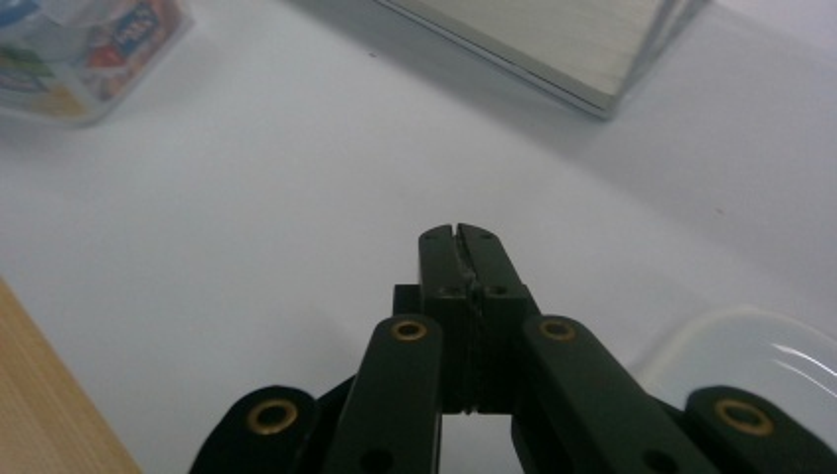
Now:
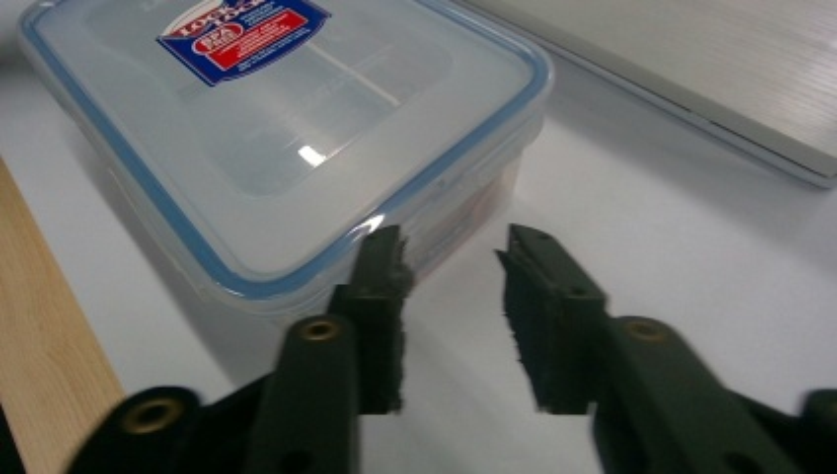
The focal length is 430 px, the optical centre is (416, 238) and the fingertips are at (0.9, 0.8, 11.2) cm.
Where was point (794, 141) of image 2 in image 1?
[582, 83]
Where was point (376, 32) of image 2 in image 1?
out of view
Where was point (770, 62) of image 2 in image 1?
[572, 25]
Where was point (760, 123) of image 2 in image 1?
[557, 69]
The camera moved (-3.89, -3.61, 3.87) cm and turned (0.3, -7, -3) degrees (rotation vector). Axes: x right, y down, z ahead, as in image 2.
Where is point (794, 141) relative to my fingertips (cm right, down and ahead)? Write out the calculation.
Same point in image 1: (582, 83)
Lens distortion: small
With the camera's turn undone = (582, 83) rotated by (-0.3, 7, 3) degrees = (654, 87)
Parallax in x = 654 - 794 = -140 px
Pixels from centre = 654 - 416 = 238 px
Depth = (focal length * move right - pixels from centre * move ahead) / parallax = (430 * (-3.89) - 238 * 3.87) / (-140) = (-1672.7 - 921.06) / (-140) = -2593.76 / (-140) = 18.5 cm
Right of the camera = (x - centre x) * depth / focal length = (794 - 416) * 18.5 / 430 = 16.3 cm
Down from the camera = (y - centre y) * depth / focal length = (141 - 238) * 18.5 / 430 = -4.2 cm
From the fingertips = (right, down, depth) - fingertips = (16.3, -4.2, 18.5) - (0.9, 0.8, 11.2) = (15.4, -5.0, 7.3) cm
Would the fingertips close on that exact spot? no
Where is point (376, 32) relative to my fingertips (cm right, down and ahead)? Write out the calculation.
Same point in image 1: out of view, so can't triangulate
Depth ~ 15.4 cm
Right of the camera = (x - centre x) * depth / focal length = (376 - 416) * 15.4 / 430 = -1.4 cm
Down from the camera = (y - centre y) * depth / focal length = (32 - 238) * 15.4 / 430 = -7.4 cm
From the fingertips = (right, down, depth) - fingertips = (-1.4, -7.4, 15.4) - (0.9, 0.8, 11.2) = (-2.3, -8.2, 4.2) cm
Would the fingertips close on that exact spot? no
